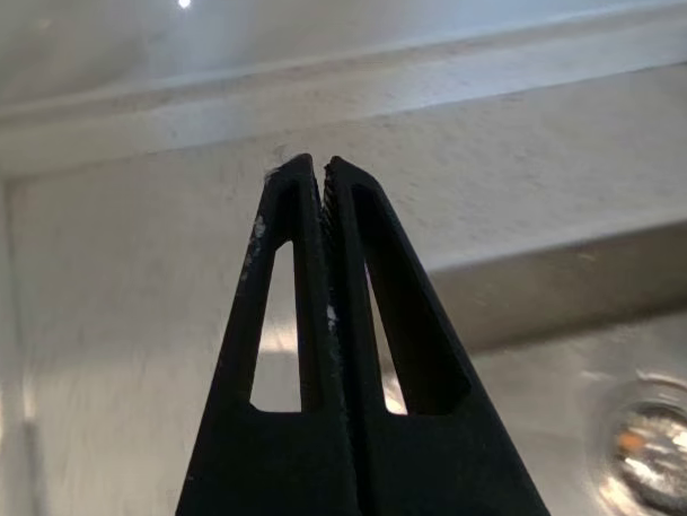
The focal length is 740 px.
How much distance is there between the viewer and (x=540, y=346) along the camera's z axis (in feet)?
2.006

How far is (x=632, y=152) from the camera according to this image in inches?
16.99

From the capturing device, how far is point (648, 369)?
61.7 centimetres

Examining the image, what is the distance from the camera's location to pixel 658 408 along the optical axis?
0.610 meters

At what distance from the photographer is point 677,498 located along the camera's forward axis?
0.588 m

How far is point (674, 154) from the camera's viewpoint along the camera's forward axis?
1.426ft

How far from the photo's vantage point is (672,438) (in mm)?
604

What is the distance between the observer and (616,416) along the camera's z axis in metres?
0.605
